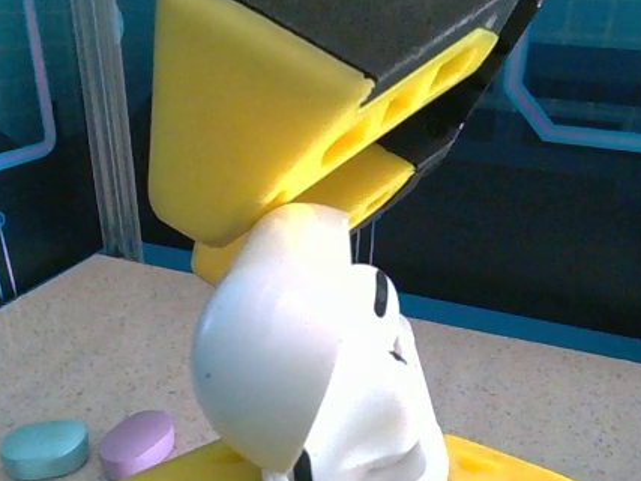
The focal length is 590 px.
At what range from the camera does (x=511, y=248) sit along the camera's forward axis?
25.45 inches

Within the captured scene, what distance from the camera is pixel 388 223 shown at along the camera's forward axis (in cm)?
69.1

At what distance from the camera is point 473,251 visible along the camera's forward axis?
0.664 m

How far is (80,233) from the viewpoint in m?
0.783

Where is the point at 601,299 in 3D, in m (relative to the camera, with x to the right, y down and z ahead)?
(0.310, 0.065, 0.627)

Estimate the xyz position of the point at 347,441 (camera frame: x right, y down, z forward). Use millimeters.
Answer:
(3, 22, 63)

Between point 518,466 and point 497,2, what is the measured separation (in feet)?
0.217

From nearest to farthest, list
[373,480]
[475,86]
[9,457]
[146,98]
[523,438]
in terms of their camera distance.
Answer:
[373,480], [475,86], [9,457], [523,438], [146,98]

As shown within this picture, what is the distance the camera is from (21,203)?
691 millimetres

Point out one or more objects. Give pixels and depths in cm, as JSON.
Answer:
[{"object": "purple case", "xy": [137, 444], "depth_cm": 43.4}, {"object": "teal case", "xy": [44, 448], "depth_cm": 42.6}]

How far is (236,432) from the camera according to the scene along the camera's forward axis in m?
0.060

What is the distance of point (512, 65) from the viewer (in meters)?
0.580

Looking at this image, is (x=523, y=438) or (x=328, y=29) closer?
(x=328, y=29)

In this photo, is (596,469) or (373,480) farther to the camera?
(596,469)

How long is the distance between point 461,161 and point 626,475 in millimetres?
343

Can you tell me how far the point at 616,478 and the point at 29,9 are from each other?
736 mm

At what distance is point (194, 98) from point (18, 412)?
0.502m

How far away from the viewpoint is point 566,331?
642mm
